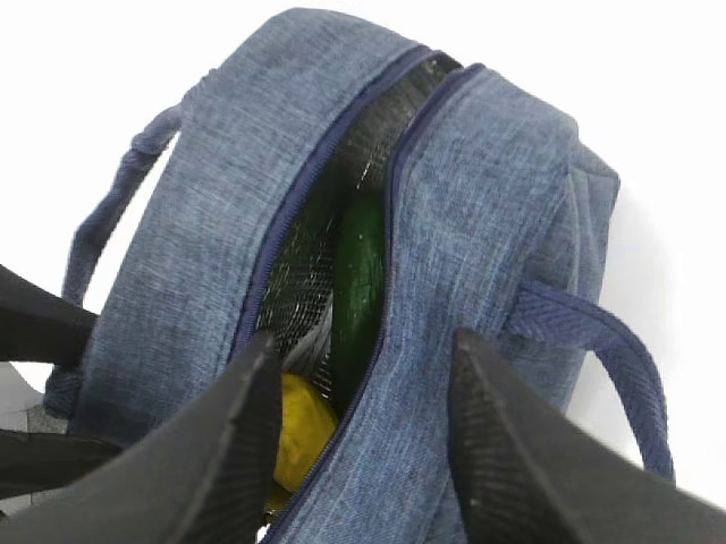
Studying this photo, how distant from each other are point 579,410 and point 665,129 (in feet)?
0.528

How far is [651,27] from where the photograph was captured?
31.7 cm

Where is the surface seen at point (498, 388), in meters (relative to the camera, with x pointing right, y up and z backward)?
(0.022, -0.023, -0.092)

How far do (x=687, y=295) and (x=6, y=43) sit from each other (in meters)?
0.613

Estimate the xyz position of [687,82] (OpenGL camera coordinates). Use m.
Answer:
(0.175, 0.092, -0.305)

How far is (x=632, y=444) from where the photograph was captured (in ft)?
0.968

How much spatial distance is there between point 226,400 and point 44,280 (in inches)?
18.11

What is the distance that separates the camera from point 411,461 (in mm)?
149

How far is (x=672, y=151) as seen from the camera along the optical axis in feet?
0.996

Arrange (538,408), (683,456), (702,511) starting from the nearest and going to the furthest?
(702,511) → (538,408) → (683,456)

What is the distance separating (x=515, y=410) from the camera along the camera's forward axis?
86 millimetres

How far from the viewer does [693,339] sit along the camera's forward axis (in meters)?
0.289

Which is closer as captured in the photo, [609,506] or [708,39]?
[609,506]

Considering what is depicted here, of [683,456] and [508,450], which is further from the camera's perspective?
[683,456]

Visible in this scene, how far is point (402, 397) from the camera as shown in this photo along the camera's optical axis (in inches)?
5.84

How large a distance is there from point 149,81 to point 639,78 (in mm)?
367

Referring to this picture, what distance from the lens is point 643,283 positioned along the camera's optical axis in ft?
0.990

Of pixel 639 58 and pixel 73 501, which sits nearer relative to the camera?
pixel 73 501

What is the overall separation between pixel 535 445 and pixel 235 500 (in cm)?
4.5

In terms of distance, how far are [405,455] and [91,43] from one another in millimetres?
491

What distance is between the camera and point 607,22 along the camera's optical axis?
1.075ft

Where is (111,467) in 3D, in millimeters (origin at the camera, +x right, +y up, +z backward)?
(-33, -28, -72)

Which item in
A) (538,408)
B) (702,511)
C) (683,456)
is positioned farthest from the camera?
(683,456)
